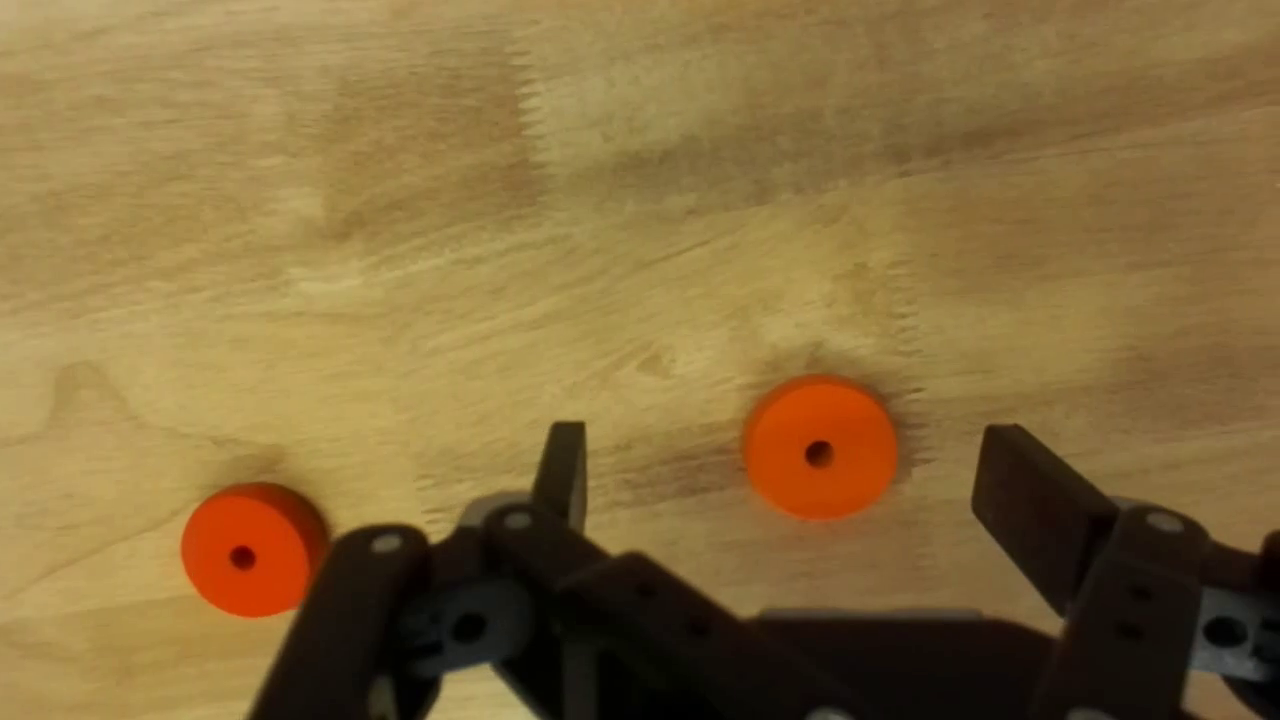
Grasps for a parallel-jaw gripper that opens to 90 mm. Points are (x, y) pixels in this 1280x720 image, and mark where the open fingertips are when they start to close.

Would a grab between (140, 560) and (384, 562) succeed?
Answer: Yes

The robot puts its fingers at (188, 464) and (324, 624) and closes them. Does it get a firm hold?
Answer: Yes

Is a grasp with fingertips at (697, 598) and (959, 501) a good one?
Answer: No

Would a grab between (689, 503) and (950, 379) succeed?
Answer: Yes

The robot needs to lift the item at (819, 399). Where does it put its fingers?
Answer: [[712, 493], [927, 395]]

